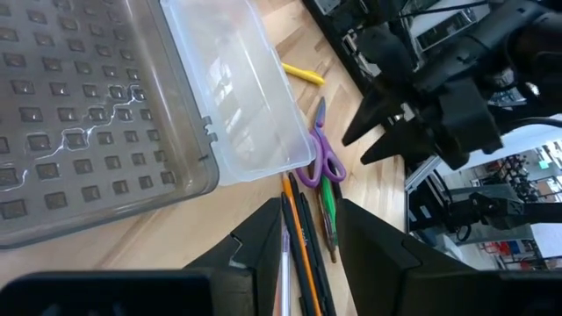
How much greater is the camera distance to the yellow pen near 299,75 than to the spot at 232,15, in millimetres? Looks like 87 millimetres.
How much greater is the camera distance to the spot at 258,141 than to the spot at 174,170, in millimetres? Looks like 84 millimetres.
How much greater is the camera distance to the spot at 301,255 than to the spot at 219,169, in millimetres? Looks like 73 millimetres.
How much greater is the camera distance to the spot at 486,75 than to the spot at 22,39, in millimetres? Looks like 97 millimetres.
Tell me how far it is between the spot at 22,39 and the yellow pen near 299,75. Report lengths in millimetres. Roughly 319 millimetres.
